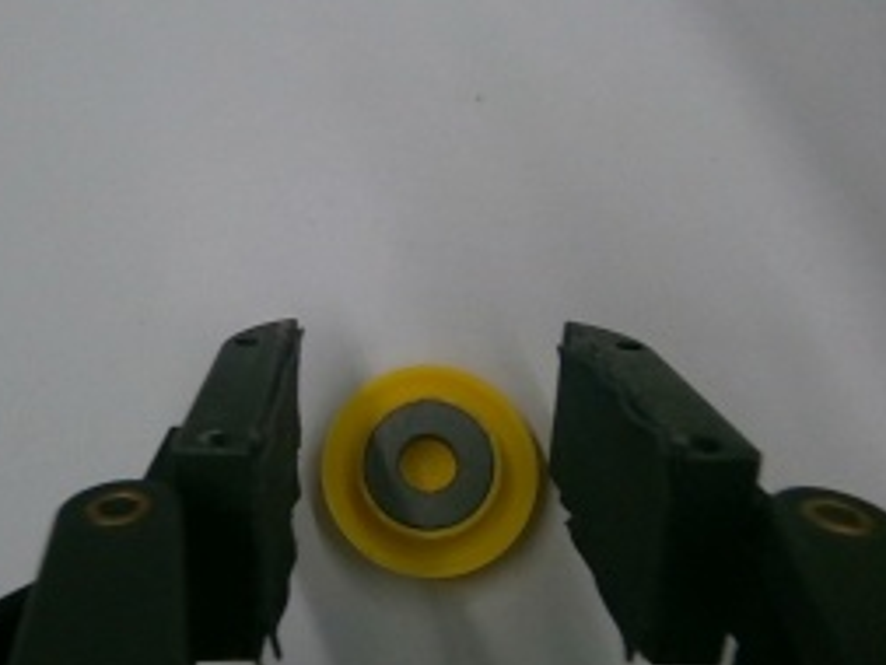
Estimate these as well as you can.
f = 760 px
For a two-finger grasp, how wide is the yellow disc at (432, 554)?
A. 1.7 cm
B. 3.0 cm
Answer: B. 3.0 cm
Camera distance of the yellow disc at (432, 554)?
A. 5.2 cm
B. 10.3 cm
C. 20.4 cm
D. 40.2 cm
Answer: B. 10.3 cm
